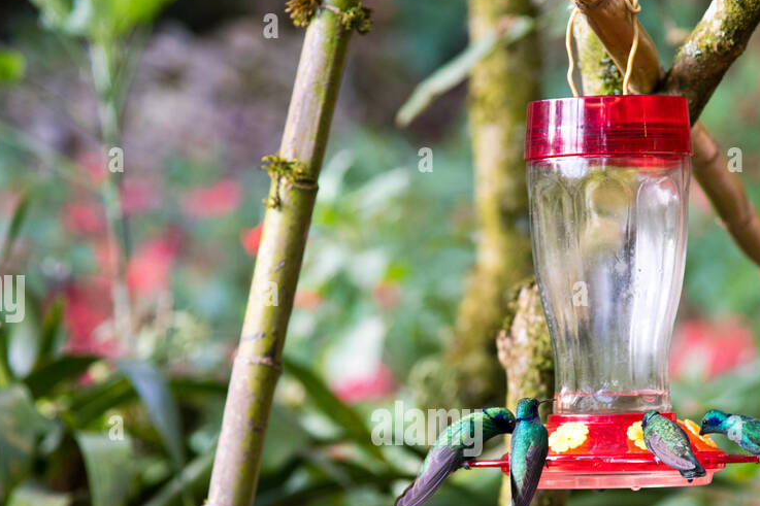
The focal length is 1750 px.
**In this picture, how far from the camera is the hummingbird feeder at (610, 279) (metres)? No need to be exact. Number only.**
1.20

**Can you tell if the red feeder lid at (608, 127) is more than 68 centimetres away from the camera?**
yes

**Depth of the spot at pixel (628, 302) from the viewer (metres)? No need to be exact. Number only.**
1.20

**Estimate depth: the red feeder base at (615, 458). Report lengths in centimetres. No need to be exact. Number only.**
106

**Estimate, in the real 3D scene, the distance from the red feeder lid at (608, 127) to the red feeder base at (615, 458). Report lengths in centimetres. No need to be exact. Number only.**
20

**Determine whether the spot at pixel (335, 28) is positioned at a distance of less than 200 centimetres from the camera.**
yes

